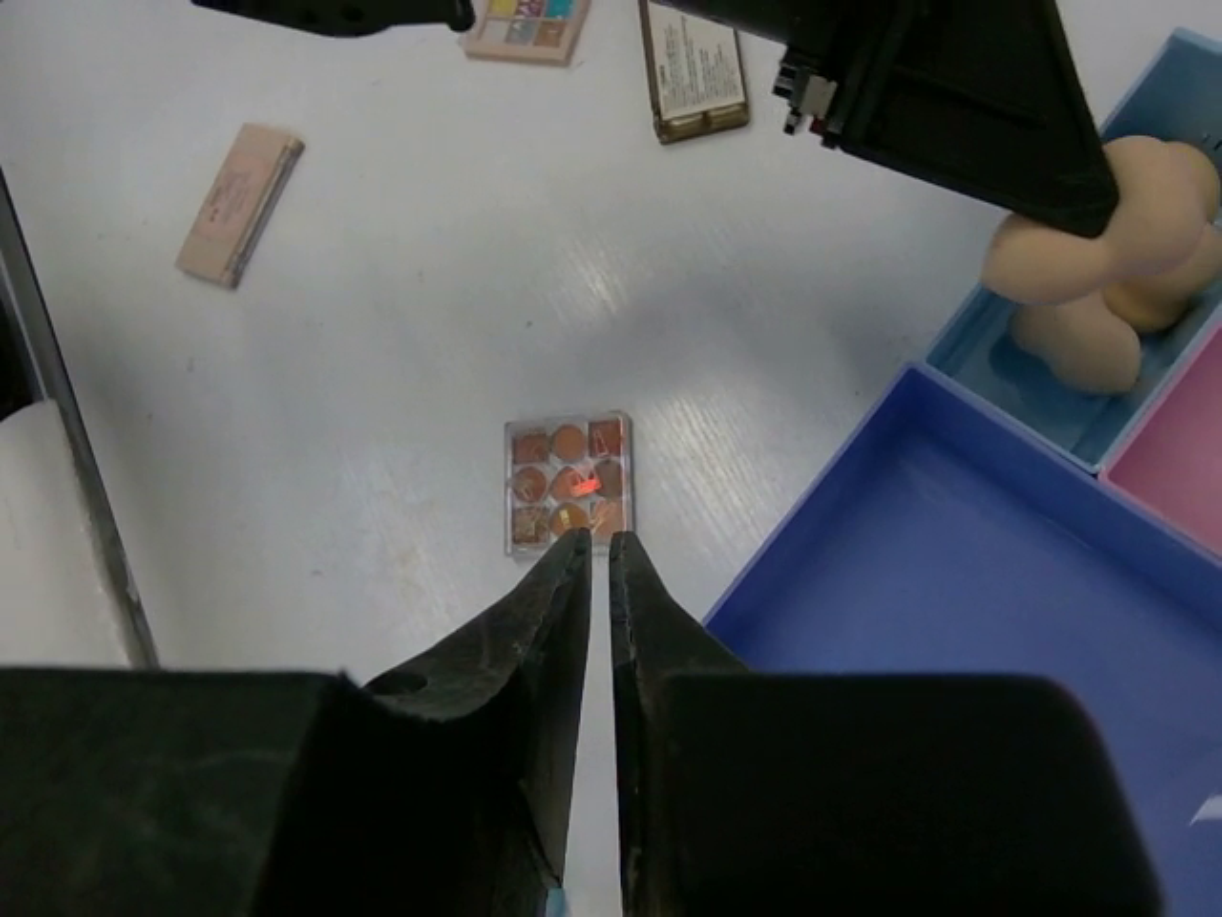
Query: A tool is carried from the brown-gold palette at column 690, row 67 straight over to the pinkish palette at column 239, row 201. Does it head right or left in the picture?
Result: left
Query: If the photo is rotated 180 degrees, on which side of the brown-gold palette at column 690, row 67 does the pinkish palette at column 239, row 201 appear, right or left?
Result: right
